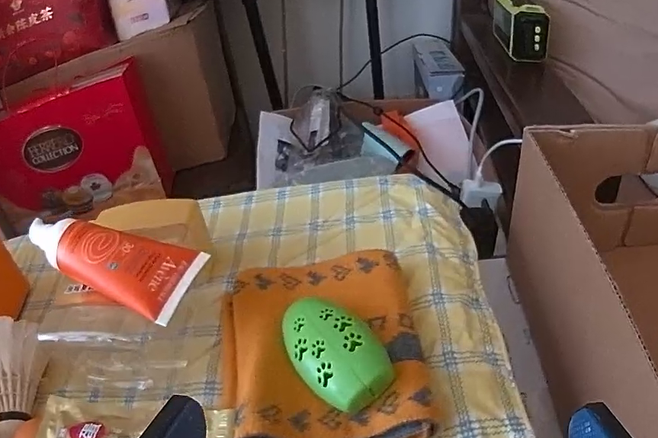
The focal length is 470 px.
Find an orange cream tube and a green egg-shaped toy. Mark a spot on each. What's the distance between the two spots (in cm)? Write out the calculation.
Orange cream tube: at (146, 276), depth ≈ 22.8 cm
Green egg-shaped toy: at (337, 356), depth ≈ 22.9 cm
Offset across the image ≈ 11.1 cm
Depth offset = 22.9 - 22.8 = 0.1 cm
Straight-line distance = sqrt(offset across the image^2 + depth offset^2) = sqrt(11.1^2 + 0.1^2) = 11.1 cm
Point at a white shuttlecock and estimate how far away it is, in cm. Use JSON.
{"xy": [11, 356], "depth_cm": 23.0}
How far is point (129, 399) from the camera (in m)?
0.26
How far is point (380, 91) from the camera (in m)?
1.01
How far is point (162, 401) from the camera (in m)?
0.26
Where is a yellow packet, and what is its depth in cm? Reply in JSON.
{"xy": [78, 431], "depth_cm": 20.3}
